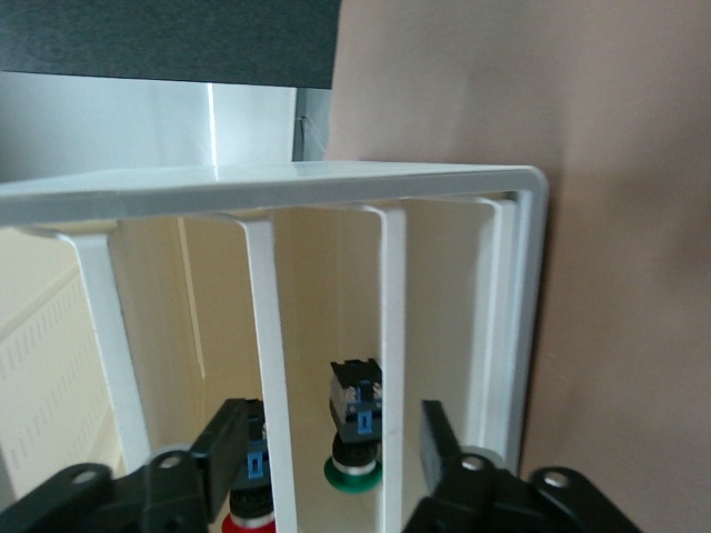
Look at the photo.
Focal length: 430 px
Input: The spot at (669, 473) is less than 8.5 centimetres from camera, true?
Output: nope
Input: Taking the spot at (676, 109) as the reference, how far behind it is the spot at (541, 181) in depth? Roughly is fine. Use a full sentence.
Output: In this image, the spot at (541, 181) is behind the spot at (676, 109) by roughly 6 centimetres.
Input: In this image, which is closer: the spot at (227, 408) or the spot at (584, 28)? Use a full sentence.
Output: Of the spot at (227, 408) and the spot at (584, 28), the camera is closer to the spot at (227, 408).
